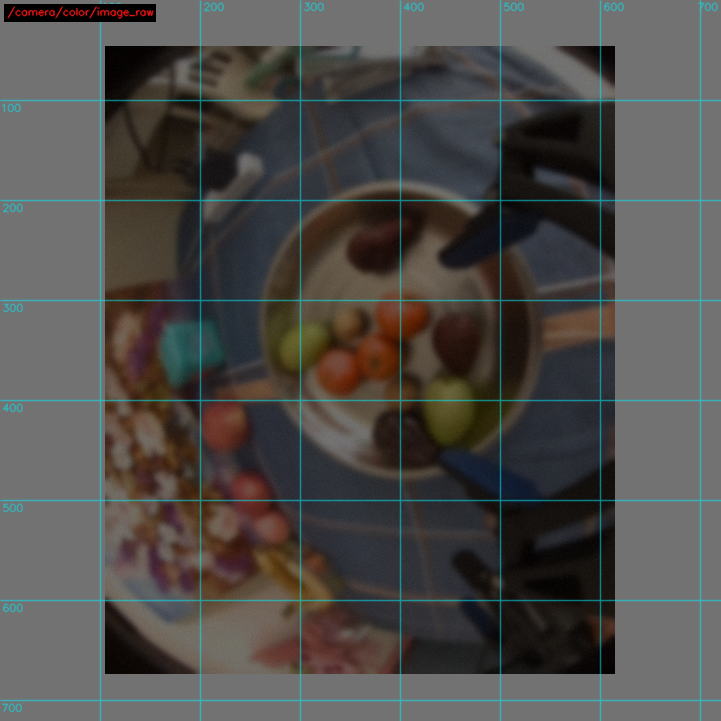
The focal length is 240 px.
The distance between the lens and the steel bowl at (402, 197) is 14.0 cm.
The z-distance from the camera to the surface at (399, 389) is 18.2 cm.
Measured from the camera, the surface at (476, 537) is 19.9 cm away.
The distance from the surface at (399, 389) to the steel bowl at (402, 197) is 14.3 cm.
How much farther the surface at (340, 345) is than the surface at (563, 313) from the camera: 8.3 cm.
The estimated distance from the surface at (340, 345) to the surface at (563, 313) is 18.8 cm.
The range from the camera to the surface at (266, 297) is 20.3 cm.
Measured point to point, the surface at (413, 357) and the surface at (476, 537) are 21.9 cm apart.
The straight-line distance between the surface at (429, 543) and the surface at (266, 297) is 33.0 cm.
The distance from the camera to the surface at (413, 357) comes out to 19.2 cm.
